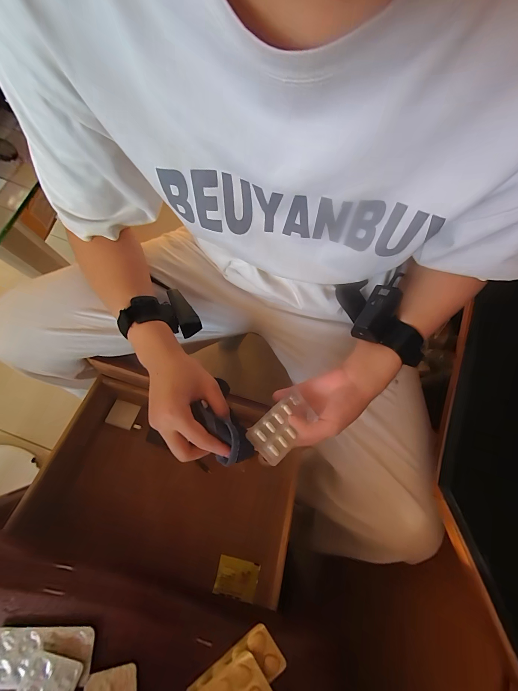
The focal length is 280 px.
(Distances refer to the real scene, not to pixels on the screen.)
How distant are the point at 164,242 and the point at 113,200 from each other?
0.119 meters

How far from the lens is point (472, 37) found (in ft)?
0.444

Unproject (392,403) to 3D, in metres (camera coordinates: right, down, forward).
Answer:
(0.192, 0.084, 0.398)

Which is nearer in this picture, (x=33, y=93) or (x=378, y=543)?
(x=33, y=93)

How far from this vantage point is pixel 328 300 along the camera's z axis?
376 millimetres

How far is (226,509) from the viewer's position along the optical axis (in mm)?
519

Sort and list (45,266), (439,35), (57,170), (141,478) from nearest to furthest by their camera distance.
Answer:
(439,35), (57,170), (141,478), (45,266)

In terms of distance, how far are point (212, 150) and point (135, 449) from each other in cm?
49.6

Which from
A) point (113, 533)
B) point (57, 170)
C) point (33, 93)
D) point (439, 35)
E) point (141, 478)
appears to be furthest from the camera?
point (141, 478)

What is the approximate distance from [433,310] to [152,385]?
344 millimetres

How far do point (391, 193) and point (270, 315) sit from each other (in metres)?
0.264

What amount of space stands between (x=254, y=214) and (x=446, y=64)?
165 mm

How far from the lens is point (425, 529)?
0.341 meters

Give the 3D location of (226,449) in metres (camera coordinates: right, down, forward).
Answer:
(-0.036, 0.116, 0.308)

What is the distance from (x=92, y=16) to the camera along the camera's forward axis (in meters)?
0.164

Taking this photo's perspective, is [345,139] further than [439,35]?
Yes

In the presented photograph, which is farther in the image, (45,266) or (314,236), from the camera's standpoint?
(45,266)

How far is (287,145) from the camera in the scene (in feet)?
0.657

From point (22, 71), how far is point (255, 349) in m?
0.670

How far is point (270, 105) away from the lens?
0.182m

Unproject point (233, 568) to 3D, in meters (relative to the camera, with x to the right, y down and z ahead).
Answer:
(-0.043, 0.372, 0.464)

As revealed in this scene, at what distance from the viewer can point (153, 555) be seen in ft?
1.490

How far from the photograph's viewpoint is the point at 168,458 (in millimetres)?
539
